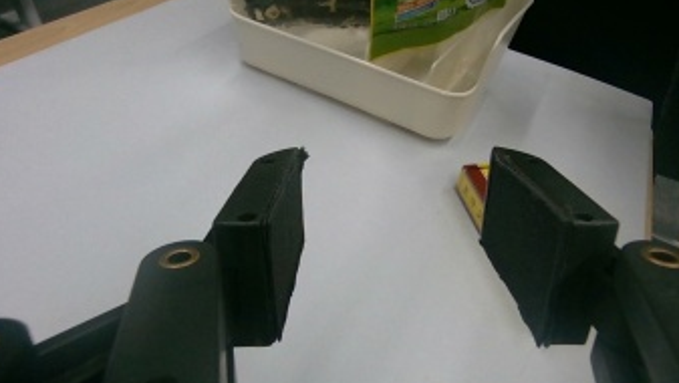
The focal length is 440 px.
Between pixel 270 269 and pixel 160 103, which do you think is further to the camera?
pixel 160 103

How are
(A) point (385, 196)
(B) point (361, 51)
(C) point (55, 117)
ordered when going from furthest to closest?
1. (B) point (361, 51)
2. (C) point (55, 117)
3. (A) point (385, 196)

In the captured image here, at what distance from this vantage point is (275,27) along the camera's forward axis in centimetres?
39.4

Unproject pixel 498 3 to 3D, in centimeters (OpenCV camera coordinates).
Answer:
(13.7, -16.2, 37.2)

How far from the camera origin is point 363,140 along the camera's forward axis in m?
0.354

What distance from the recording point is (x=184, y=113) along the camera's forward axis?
1.161ft

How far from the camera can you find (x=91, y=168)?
303 mm

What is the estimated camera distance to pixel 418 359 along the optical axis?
0.742 feet

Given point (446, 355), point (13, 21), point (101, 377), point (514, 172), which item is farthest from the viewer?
point (13, 21)

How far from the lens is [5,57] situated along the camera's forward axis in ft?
1.285

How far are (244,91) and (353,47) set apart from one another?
0.371 feet

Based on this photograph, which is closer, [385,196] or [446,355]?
[446,355]

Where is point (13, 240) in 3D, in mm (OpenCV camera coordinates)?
(-184, 28, 256)

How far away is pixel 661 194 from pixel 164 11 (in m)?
1.717

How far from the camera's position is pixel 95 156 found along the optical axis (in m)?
0.311

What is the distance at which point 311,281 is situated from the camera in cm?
25.5

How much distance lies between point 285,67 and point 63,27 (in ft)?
0.764

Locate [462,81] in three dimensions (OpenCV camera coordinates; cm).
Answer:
(11.3, -10.0, 39.6)

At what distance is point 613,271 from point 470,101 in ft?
0.908

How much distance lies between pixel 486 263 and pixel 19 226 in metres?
0.283

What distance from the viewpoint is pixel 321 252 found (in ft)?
0.888

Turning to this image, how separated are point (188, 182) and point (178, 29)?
8.72 inches

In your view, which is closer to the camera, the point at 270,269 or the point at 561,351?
the point at 270,269
